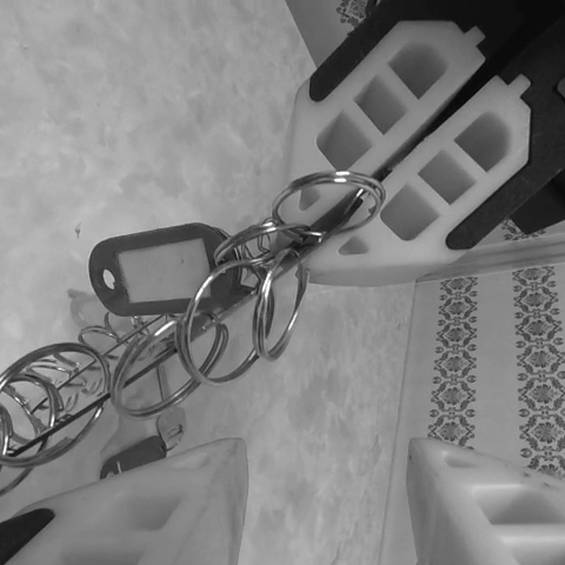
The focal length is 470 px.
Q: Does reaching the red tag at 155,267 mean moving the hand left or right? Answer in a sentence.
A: Relative to my fingers, the red tag at 155,267 is on my left.
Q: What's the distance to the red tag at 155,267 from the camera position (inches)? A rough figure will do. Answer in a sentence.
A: From where the picture was taken, the red tag at 155,267 is about 5 inches away.
